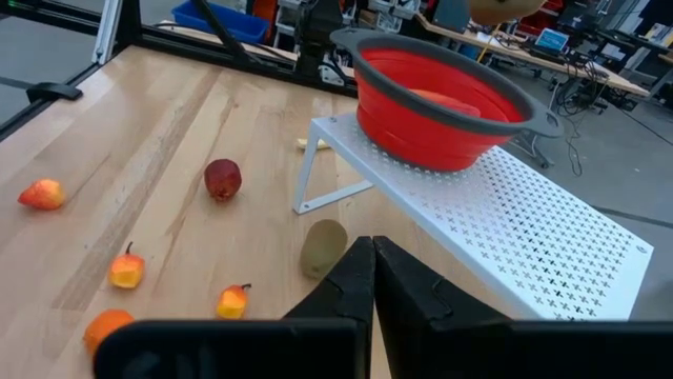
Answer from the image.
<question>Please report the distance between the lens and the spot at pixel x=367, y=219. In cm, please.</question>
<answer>47.8 cm.</answer>
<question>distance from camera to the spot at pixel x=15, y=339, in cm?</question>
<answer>26.0 cm.</answer>
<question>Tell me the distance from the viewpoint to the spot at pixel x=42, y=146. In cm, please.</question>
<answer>41.3 cm.</answer>
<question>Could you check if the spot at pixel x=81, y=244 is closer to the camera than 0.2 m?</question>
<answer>No.</answer>
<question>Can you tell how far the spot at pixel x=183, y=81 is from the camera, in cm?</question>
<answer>62.2 cm.</answer>
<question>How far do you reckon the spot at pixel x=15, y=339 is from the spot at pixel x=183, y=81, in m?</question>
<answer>0.482 m.</answer>
